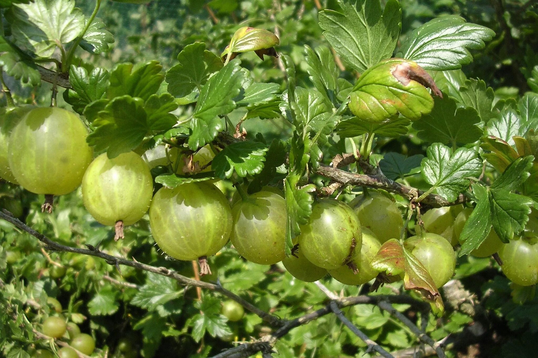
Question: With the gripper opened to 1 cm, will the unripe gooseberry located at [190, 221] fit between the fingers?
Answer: No.

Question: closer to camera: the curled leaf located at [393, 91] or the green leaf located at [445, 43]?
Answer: The curled leaf.

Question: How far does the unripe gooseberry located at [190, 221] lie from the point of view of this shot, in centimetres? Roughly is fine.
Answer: 16 cm.

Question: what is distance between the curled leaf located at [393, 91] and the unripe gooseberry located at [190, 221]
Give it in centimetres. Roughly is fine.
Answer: 6 cm.

